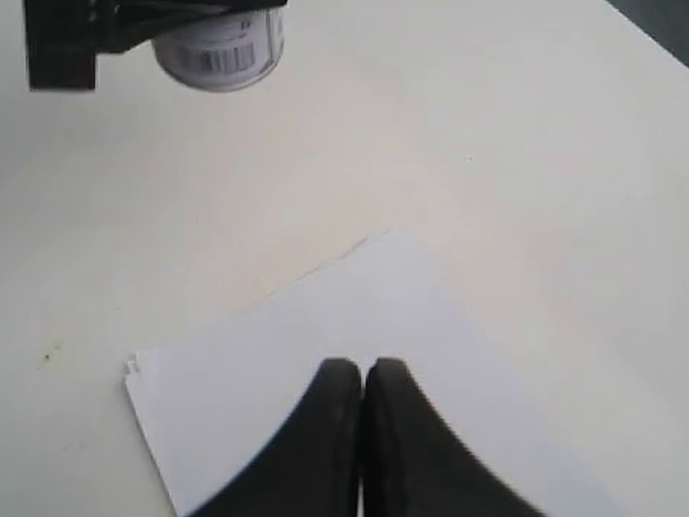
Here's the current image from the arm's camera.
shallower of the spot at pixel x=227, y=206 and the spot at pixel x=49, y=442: The spot at pixel x=49, y=442
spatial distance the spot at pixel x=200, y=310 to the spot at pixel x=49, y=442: 0.125 m
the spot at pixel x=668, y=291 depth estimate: 0.503 m
